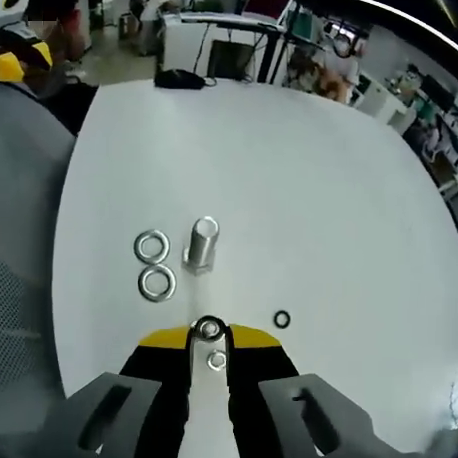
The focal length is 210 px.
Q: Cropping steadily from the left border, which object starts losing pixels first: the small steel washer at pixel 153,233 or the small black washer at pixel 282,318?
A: the small steel washer
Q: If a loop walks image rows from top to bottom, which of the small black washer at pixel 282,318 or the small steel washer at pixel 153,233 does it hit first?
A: the small steel washer
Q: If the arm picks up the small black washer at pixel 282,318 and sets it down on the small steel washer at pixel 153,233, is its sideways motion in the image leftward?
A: yes
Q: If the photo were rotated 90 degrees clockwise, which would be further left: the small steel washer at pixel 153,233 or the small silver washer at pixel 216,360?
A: the small silver washer
